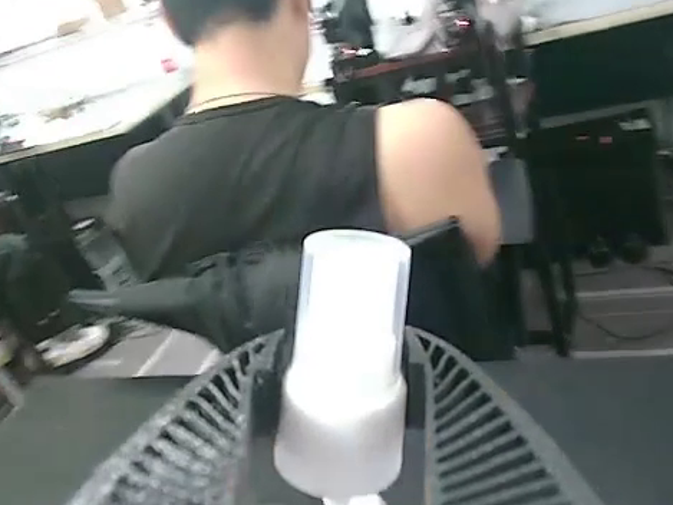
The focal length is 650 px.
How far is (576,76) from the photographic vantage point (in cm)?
155.4

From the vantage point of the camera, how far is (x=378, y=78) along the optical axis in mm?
1190

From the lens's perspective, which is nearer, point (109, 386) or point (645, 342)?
point (109, 386)

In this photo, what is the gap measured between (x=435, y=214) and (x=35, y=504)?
17.98 inches

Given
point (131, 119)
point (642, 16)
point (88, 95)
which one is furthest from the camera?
point (88, 95)

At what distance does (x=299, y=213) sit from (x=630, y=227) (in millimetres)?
1240

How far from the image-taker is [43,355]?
198.8 cm

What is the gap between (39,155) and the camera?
2.080 metres

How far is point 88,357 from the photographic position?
6.746ft

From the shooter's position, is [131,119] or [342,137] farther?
[131,119]

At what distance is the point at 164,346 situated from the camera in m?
1.955

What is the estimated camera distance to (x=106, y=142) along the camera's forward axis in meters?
2.045

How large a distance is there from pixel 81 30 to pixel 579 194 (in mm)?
1780

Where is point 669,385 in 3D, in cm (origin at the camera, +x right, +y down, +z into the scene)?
(24.2, 9.6, 46.7)

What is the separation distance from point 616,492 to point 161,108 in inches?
67.30

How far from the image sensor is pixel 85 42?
7.673ft

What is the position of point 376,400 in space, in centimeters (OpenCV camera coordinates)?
(0.8, 2.8, 12.4)

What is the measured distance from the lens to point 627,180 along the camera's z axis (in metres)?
1.546

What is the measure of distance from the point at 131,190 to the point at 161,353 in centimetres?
130.6

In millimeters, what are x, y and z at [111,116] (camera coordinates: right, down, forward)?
(-679, -410, 1999)

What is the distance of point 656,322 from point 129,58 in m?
1.891

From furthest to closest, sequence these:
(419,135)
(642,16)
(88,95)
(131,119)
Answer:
(88,95) → (131,119) → (642,16) → (419,135)

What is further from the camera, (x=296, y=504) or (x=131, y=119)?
(x=131, y=119)
